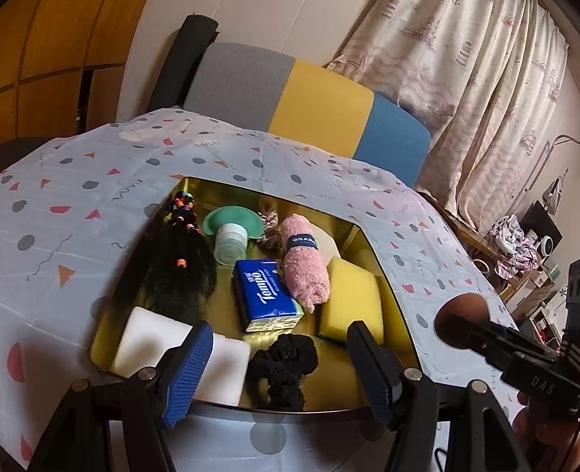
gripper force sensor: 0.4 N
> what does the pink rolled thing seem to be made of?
it looks like it's made of soft fabric.
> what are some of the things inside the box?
a blue pack, a pink rolled cloth, a yellow block, white blocks, a green-lidded container and black bunched items
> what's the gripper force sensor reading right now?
0.4 N
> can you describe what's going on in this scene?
an open box full of small household bits is sitting on a bed with a patterned sheet. black gripper parts reach in from the bottom and right edges, with a round brown thing by the one on the right. there's a padded headboard and a window behind the bed.
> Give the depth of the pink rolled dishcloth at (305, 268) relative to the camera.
~0.238 metres
